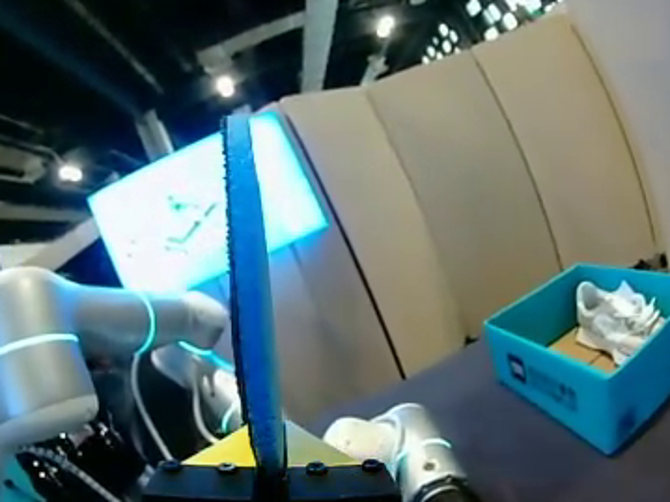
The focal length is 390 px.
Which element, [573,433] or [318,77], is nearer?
[573,433]

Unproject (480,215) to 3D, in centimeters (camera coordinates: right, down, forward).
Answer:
(92.9, -23.2, 237.8)

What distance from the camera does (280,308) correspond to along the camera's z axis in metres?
2.028

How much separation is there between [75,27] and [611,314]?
4620 mm

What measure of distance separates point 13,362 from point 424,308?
7.002ft

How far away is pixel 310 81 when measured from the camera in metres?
5.814

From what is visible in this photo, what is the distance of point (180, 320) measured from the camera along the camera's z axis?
23.17 inches

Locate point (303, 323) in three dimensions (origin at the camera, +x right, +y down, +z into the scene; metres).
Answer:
(-0.163, 0.381, 2.034)

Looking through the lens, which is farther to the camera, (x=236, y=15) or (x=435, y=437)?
(x=236, y=15)

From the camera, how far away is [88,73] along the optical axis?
11.949 feet

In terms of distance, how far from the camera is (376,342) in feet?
6.673

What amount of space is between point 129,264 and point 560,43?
9.779ft

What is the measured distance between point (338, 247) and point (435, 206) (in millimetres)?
767

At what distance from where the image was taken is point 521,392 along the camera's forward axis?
0.665m

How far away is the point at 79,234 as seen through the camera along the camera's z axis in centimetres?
211.7

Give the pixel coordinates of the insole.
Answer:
(251,346)

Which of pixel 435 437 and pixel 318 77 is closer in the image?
pixel 435 437

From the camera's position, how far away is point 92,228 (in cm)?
211.3
